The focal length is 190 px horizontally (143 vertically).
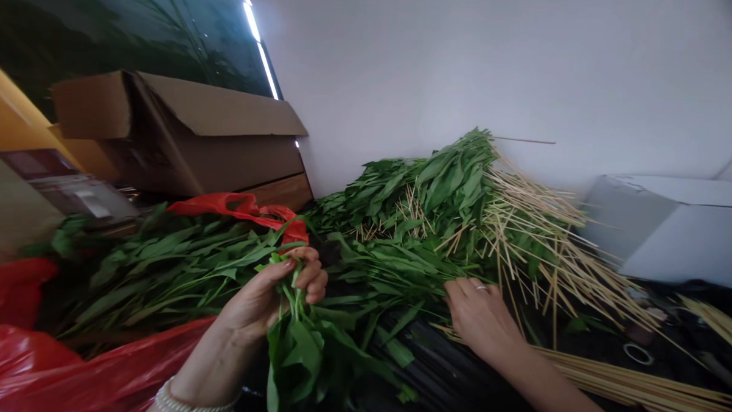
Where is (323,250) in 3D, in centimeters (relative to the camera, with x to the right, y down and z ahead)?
(-11.4, 15.8, 52.7)

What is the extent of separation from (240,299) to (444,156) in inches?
17.95

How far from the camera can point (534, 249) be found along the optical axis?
354mm

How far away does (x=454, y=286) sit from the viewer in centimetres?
28.3

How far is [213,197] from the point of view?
0.361 m

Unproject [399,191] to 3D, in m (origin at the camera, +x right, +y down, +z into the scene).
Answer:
(0.109, -0.060, 0.595)

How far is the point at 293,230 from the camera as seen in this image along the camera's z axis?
32.7 centimetres

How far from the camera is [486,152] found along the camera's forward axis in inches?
16.92

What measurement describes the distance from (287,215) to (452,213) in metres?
0.348

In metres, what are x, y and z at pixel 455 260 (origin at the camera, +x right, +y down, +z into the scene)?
(0.200, 0.161, 0.410)

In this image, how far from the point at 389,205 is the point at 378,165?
0.578 feet

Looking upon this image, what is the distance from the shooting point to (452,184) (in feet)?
1.303

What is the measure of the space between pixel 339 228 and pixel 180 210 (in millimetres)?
375

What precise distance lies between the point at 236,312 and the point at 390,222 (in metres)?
0.433

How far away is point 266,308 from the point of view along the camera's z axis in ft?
0.652

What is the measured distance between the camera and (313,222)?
0.681 m

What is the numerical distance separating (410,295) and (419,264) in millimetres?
74

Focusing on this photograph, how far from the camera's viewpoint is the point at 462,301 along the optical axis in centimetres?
25.6

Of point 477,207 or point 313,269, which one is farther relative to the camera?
point 477,207
